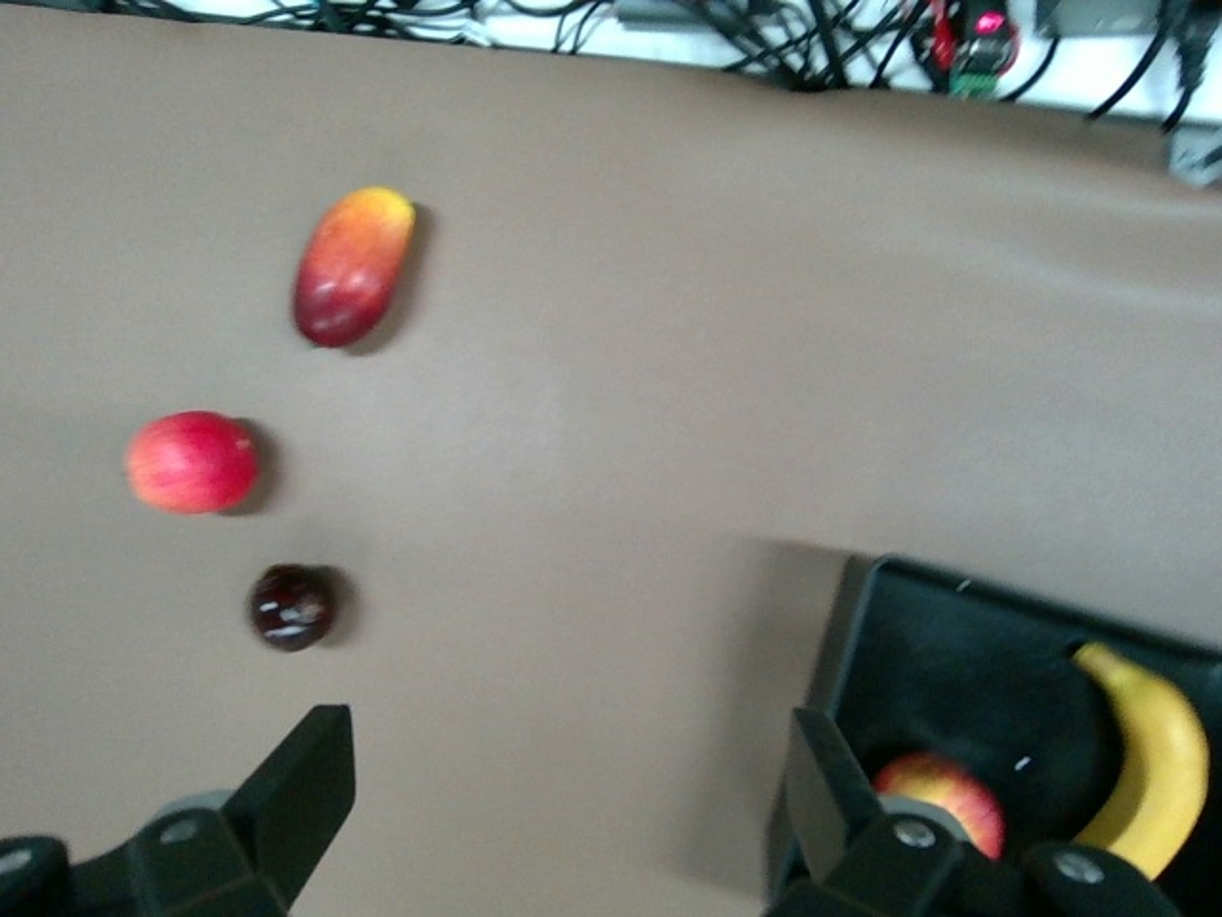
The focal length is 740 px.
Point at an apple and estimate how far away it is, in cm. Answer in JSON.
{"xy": [193, 463], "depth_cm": 50.6}
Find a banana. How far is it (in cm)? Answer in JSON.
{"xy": [1148, 816], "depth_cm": 44.6}
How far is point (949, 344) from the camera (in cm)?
50.9
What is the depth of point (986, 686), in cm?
50.5
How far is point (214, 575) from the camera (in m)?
0.57
